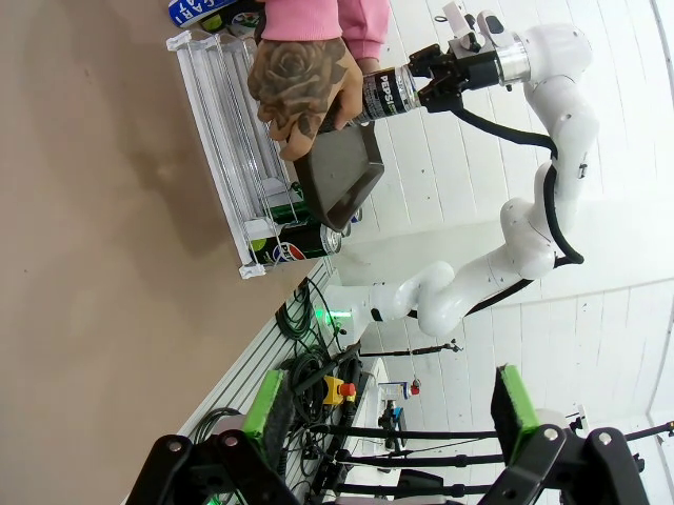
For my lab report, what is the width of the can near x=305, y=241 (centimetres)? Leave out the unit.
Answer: 5
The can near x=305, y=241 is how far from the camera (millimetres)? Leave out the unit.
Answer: 532
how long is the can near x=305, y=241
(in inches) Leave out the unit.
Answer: 5
